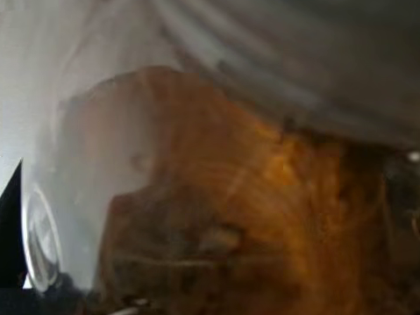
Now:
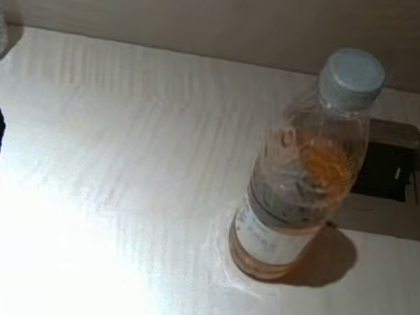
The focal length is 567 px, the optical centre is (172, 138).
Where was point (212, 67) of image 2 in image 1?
out of view
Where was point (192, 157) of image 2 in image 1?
[20, 127]
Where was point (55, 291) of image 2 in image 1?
out of view
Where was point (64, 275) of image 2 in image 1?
out of view
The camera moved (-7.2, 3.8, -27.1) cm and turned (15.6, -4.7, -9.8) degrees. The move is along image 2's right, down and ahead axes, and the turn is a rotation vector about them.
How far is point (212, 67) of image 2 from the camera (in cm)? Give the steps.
Same point in image 1: out of view, so can't triangulate
Depth by eye ≈ 60.0 cm
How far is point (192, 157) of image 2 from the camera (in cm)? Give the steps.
Same point in image 1: (20, 127)
Lens distortion: small
With the camera's turn undone = (20, 127) rotated by (-15.6, 4.7, 9.8) degrees = (56, 260)
Shift in x = 56 - 192 = -136 px
Pixels from centre = 56 - 172 = -116 px
Depth = (focal length × move right - pixels from centre × move ahead) / shift = (567 × (-7.2) - (-116) × (-27.1)) / (-136) = (-4082.4 - 3143.6) / (-136) = -7226 / (-136) = 53.1 cm
